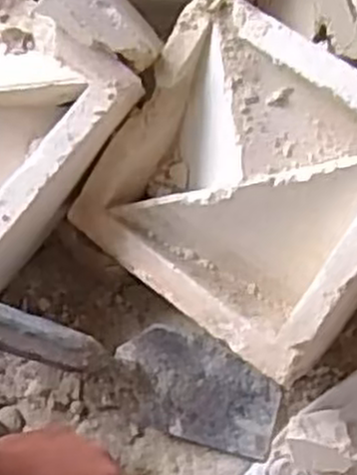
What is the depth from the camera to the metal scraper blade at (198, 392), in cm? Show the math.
Edges: (114, 362), (278, 414)
True span across the view ≈ 12.3 cm
Apparent span = sqrt((278 - 114)^2 + (414 - 362)^2) = 172 px
Focal length ≈ 790 px
Distance = focal length * true span / apparent span = 790 * 12.3 / 172 = 56.5 cm
